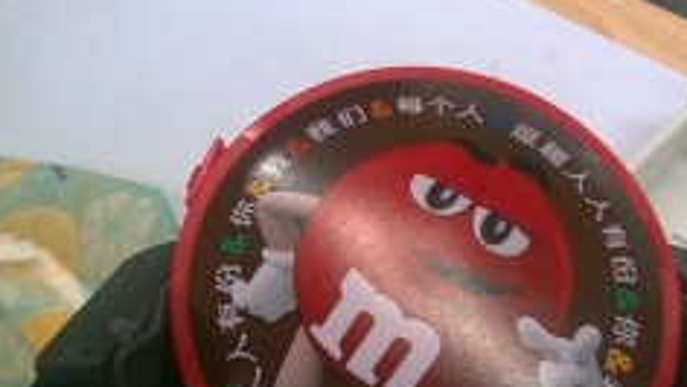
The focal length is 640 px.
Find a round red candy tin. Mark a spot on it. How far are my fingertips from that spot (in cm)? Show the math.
Where the fingertips would meet: pixel (406, 280), depth ~ 11.2 cm
Round red candy tin: pixel (423, 289), depth ~ 7.9 cm
Ahead = object depth - fingertip depth = 7.9 - 11.2 = -3.3 cm
Right of the fingertips ~ -0.1 cm
Down from the fingertips ~ -0.1 cm
Distance = sqrt(ahead**2 + right**2 + down**2) = sqrt((-3.3)**2 + (-0.1)**2 + (-0.1)**2) = 3.3 cm
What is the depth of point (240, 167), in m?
0.083
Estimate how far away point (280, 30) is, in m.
0.360
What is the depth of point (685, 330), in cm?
8.0
